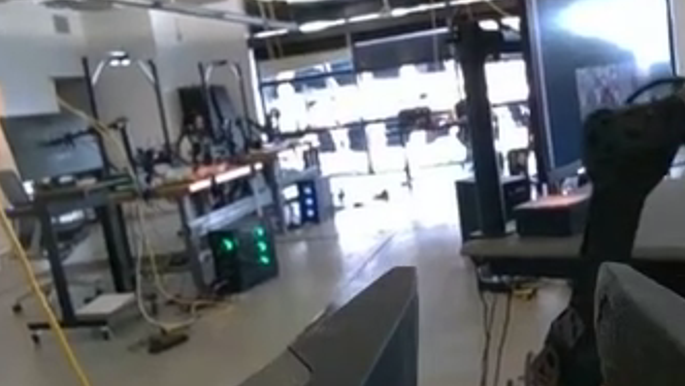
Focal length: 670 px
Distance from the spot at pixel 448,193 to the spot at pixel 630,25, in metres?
4.31 m.
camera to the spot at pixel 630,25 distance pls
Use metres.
1.26 m.
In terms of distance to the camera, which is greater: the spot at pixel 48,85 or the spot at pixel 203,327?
The spot at pixel 48,85.
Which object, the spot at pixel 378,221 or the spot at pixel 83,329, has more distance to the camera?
The spot at pixel 378,221.
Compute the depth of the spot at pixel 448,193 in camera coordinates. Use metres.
5.54 m.
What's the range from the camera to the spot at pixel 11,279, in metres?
6.01 m.
